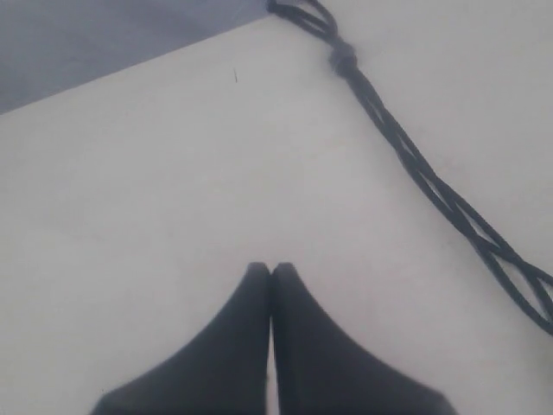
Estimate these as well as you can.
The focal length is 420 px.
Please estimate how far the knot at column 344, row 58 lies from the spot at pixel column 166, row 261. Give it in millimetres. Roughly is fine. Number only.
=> 275
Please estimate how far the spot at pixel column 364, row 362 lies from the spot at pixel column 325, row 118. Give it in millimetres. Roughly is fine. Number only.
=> 384
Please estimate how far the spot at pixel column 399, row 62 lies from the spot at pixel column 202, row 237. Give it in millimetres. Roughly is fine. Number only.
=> 278
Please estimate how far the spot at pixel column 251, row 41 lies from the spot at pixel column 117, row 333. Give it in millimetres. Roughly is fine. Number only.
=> 349
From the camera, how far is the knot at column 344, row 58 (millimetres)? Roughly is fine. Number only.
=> 453
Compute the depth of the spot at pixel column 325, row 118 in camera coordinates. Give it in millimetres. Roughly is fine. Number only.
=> 438
